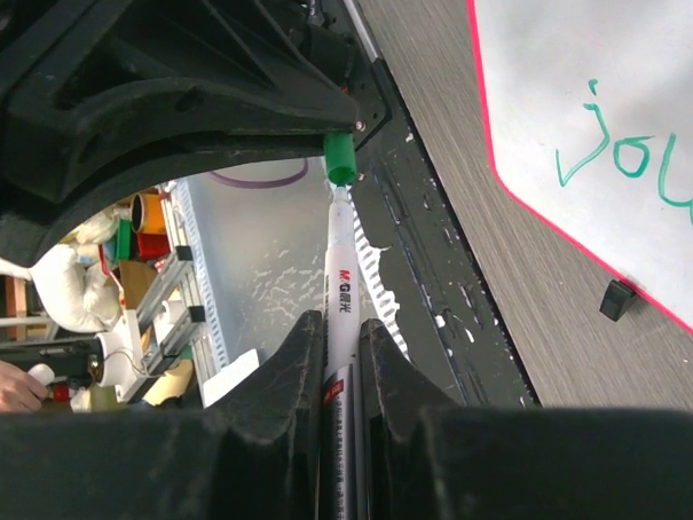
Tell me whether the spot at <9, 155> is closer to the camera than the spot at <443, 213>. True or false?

true

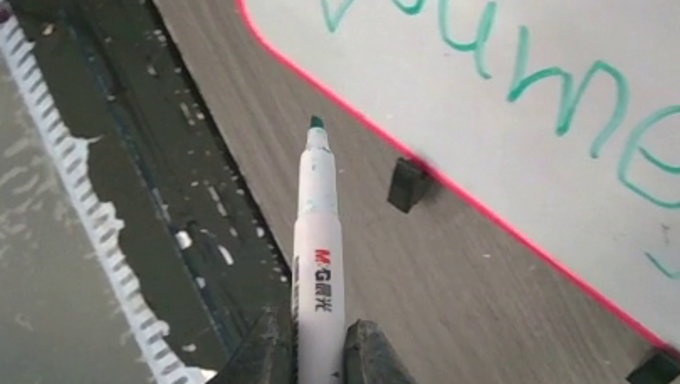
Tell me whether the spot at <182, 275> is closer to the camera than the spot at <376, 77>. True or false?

false

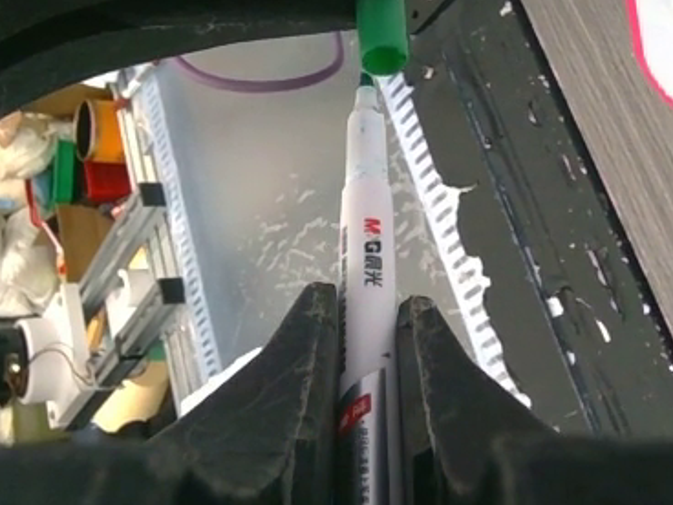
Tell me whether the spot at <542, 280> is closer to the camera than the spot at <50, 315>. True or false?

true

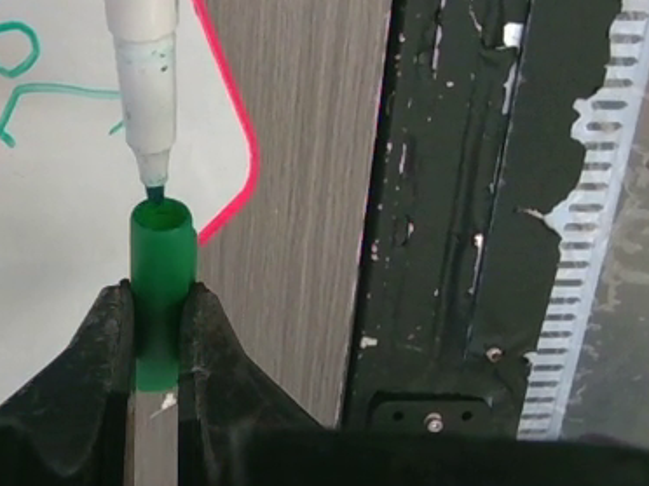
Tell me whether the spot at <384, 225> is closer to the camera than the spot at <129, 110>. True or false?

false

